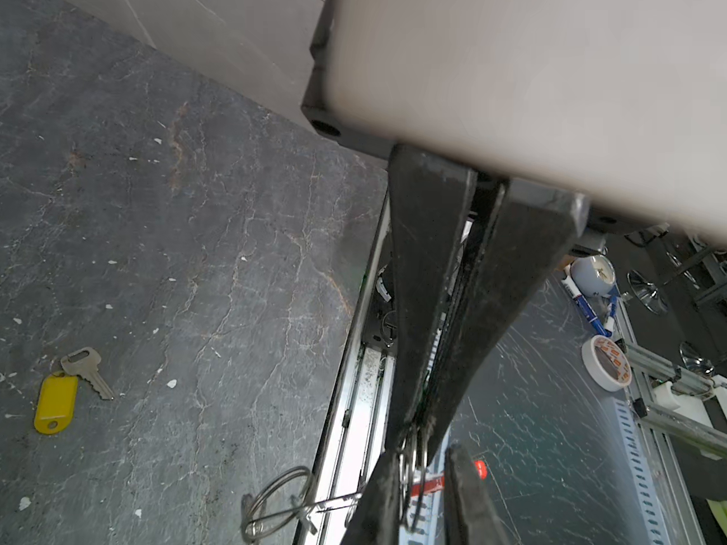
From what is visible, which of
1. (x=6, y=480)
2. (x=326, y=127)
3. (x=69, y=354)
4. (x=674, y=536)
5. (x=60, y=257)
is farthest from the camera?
(x=674, y=536)

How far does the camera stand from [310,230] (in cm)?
57.0

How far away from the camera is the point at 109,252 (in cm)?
44.9

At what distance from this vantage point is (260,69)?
2.334 feet

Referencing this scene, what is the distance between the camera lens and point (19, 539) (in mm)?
313

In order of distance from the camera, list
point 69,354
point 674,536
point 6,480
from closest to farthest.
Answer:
point 6,480 < point 69,354 < point 674,536

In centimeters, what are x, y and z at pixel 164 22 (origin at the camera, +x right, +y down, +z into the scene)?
(-33.7, -40.7, 69.9)

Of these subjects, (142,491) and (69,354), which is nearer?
(142,491)

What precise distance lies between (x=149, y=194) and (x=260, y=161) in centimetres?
16.3

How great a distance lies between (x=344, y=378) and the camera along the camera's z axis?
459mm

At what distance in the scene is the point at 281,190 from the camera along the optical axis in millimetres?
592

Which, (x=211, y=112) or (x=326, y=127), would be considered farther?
(x=211, y=112)

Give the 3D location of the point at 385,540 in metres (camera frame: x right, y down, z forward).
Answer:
(0.005, 0.046, 0.071)

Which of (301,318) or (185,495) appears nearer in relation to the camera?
(185,495)

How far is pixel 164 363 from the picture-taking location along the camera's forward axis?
405mm

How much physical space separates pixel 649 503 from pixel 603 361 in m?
0.202

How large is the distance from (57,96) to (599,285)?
0.905 meters

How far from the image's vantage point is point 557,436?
0.514 metres

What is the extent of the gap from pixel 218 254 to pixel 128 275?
3.58 inches

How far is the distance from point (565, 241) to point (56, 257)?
0.491 metres

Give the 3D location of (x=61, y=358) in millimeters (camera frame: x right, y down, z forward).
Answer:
(-260, 69, 382)

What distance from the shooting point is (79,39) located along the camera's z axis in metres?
0.613

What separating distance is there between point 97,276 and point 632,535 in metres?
0.711
